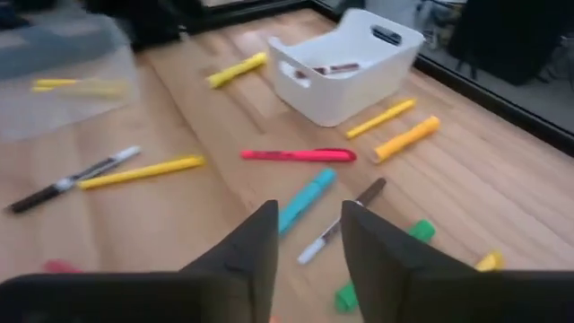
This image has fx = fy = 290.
> If the robot was trying to centre the green marker at x=421, y=230, did its aim overshoot to the left? Return JSON.
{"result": "yes"}
> Working up from the photo's lower edge, would the green marker at x=421, y=230 be met sooner than the yellow marker at x=407, y=104? Return JSON.
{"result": "yes"}
> Pushing the light blue marker at x=300, y=203 in a straight line until it touches the green marker at x=421, y=230: which way does the light blue marker at x=300, y=203 travel in the camera's view, left or right? Return JSON.
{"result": "right"}
> Would shifting the light blue marker at x=300, y=203 a little to the left in the picture bring it closer to the yellow marker at x=407, y=104 there? Return JSON.
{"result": "no"}
> If a printed copy of the photo were rotated by 180 degrees twice, where would the yellow marker at x=407, y=104 be, right or left? Return JSON.
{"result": "right"}
